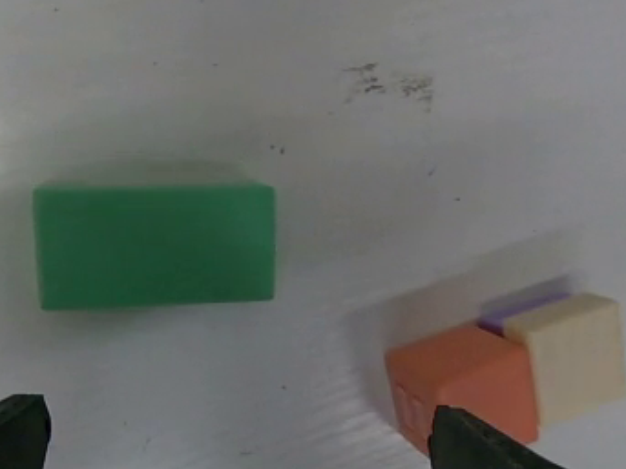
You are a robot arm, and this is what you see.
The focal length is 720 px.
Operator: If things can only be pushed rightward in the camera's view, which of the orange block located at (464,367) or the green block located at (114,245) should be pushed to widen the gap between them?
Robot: The orange block
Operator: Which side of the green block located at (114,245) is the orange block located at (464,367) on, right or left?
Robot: Right
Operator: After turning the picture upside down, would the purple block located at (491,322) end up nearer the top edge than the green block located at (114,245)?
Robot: Yes
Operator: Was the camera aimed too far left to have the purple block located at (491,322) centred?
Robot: Yes
